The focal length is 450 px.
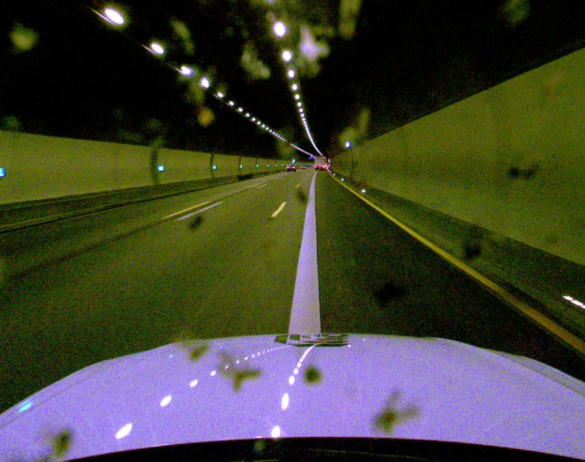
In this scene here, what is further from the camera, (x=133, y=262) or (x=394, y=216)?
(x=394, y=216)

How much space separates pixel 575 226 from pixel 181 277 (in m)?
5.63

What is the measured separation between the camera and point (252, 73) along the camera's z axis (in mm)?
31791

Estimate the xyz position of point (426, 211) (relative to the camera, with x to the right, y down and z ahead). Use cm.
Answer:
(401, -61, 1348)

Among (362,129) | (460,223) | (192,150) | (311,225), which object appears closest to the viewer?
(460,223)

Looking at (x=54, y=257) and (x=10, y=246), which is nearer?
(x=54, y=257)

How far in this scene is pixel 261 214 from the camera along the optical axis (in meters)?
14.2

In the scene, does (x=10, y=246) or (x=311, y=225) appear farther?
(x=311, y=225)

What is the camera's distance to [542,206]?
24.5ft

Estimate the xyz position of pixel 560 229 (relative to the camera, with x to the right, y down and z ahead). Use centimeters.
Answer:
(407, -4, 686)

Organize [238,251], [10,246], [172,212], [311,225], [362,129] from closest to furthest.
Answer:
[238,251], [10,246], [311,225], [172,212], [362,129]

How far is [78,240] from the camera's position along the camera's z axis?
9583 mm

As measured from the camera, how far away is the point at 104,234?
10.4m

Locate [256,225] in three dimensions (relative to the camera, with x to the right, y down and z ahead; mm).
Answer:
(-906, -162, 11458)

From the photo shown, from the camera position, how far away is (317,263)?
7.16 meters

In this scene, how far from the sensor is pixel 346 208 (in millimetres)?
15631

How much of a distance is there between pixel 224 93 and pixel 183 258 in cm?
3243

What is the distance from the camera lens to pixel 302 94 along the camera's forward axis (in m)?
36.4

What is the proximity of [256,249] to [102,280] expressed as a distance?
9.43ft

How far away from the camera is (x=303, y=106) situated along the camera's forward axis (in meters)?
44.1

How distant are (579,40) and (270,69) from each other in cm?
2645

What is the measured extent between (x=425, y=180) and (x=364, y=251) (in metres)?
8.26

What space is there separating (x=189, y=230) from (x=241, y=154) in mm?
64785
